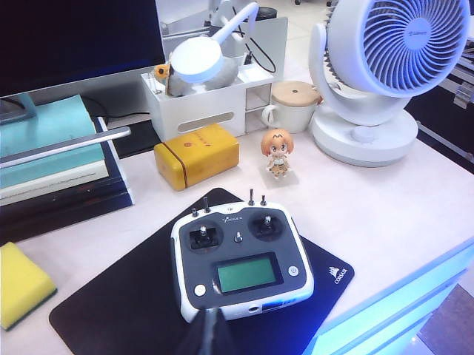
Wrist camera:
- grip width for the yellow box at (201, 153) (metres): 0.090
- est. length of the yellow box at (201, 153) (metres): 0.151
- the controller width, estimated (metres): 0.171
- the controller camera depth (metres): 0.428
